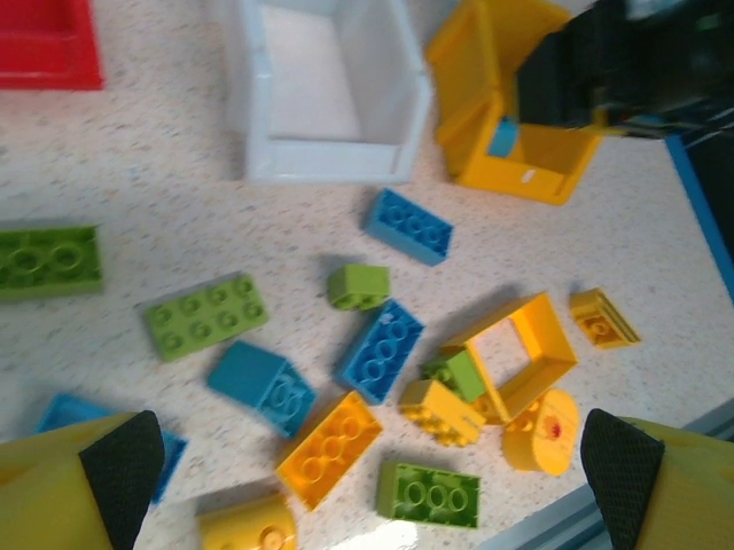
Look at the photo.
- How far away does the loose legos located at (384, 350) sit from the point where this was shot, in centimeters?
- 29.3cm.
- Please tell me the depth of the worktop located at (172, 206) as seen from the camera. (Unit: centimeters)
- 27.4cm.
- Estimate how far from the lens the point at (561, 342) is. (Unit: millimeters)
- 356mm.
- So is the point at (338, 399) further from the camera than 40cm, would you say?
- No.
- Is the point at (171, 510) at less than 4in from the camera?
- No.
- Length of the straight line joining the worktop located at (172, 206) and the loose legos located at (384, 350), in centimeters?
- 16.1cm.
